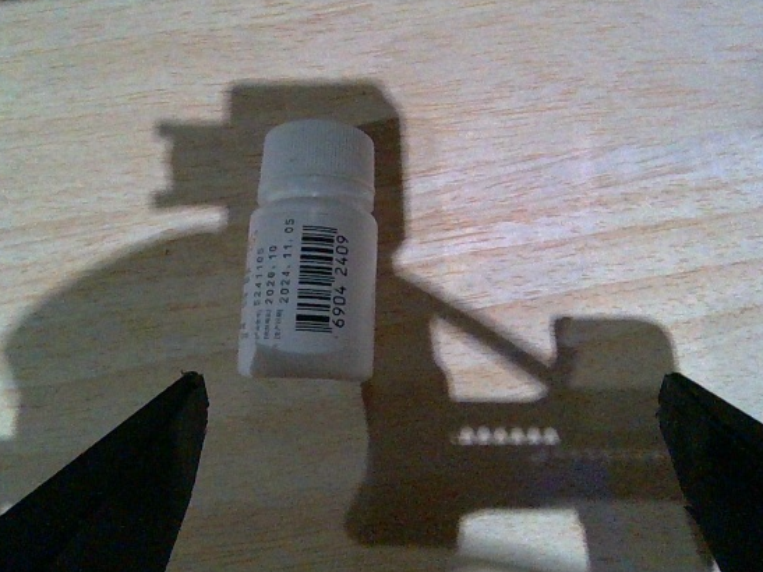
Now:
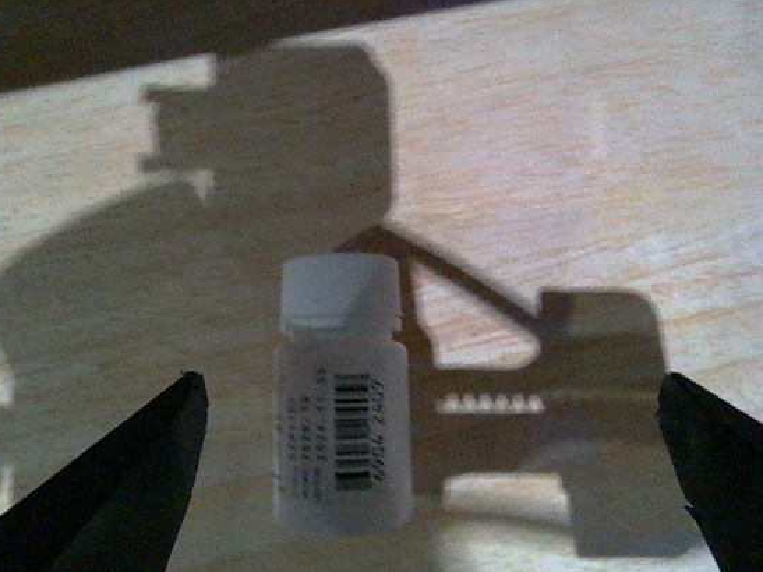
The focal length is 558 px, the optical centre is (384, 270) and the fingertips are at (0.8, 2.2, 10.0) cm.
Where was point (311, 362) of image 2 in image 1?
[281, 214]
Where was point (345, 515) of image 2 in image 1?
[302, 355]
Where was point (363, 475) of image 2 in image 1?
[323, 319]
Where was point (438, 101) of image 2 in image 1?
[426, 16]
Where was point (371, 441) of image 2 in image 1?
[334, 290]
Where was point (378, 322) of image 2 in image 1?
[350, 189]
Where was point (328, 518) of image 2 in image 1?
[285, 356]
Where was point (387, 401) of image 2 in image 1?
[352, 257]
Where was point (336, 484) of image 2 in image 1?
[296, 325]
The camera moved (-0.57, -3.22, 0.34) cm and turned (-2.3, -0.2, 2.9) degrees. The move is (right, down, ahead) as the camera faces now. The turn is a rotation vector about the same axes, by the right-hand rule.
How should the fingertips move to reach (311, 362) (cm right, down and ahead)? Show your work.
Same point in image 1: (281, 214)
Lens distortion: small
With the camera's turn undone = (281, 214) rotated by (2.3, 0.2, -2.9) degrees = (279, 197)
Parallax in y = 197 − 362 = -165 px
Pixels from centre = 197 − 270 = -73 px
Depth = (focal length × move down − pixels from centre × move ahead) / parallax = (558 × (-3.22) − (-73) × 0.34) / (-165) = (-1796.76 − (-24.82)) / (-165) = -1771.94 / (-165) = 10.7 cm
Right of the camera = (x − centre x) × depth / focal length = (311 − 384) × 10.7 / 558 = -1.4 cm
Down from the camera = (y − centre y) × depth / focal length = (362 − 270) × 10.7 / 558 = 1.8 cm
From the fingertips = (right, down, depth) − fingertips = (-1.4, 1.8, 10.7) − (0.8, 2.2, 10.0) = (-2.2, -0.4, 0.7) cm
Between the fingers? maybe
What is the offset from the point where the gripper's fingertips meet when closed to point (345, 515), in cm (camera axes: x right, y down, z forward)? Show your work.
Same point in image 1: (302, 355)
Lens distortion: small
With the camera's turn undone = (302, 355) rotated by (2.3, 0.2, -2.9) degrees = (308, 336)
Parallax in y = 336 − 515 = -179 px
Pixels from centre = 336 − 270 = 66 px
Depth = (focal length × move down − pixels from centre × move ahead) / parallax = (558 × (-3.22) − 66 × 0.34) / (-179) = (-1796.76 − 22.44) / (-179) = -1819.2 / (-179) = 10.2 cm
Right of the camera = (x − centre x) × depth / focal length = (345 − 384) × 10.2 / 558 = -0.7 cm
Down from the camera = (y − centre y) × depth / focal length = (515 − 270) × 10.2 / 558 = 4.5 cm
From the fingertips = (right, down, depth) − fingertips = (-0.7, 4.5, 10.2) − (0.8, 2.2, 10.0) = (-1.5, 2.3, 0.2) cm
Between the fingers? no
